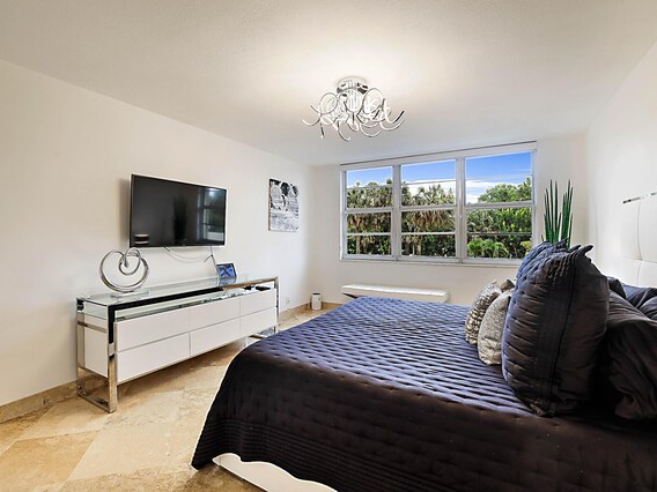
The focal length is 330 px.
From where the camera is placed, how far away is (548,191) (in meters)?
4.20

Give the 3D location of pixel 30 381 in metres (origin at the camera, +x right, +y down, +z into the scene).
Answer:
(-2.15, 0.98, 2.38)

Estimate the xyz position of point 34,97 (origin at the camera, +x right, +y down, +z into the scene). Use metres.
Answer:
(-2.14, -1.08, 2.40)

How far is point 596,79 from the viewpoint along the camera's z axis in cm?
257

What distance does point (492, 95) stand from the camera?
2838 mm

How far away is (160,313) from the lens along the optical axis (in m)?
2.68

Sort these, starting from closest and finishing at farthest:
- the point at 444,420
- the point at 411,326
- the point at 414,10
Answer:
the point at 444,420
the point at 414,10
the point at 411,326

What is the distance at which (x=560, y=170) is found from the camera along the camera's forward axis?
13.5 ft

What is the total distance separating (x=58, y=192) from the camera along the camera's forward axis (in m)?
2.55

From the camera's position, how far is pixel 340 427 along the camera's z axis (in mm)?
1355

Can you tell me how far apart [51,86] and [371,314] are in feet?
9.74

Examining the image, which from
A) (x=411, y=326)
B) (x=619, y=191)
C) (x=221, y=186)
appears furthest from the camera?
(x=221, y=186)

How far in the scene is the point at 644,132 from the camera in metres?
2.22

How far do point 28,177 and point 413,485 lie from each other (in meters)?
3.06

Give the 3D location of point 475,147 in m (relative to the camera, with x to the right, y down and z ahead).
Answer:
(1.97, -1.32, 4.48)

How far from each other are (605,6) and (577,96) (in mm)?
1324

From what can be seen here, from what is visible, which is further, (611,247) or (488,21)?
(611,247)

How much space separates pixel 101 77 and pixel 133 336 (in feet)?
6.43

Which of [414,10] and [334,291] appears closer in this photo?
[414,10]

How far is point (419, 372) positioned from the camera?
149cm

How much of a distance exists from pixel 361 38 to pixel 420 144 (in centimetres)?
256

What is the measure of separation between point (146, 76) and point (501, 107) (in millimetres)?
3046

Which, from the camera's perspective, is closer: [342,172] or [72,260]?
[72,260]
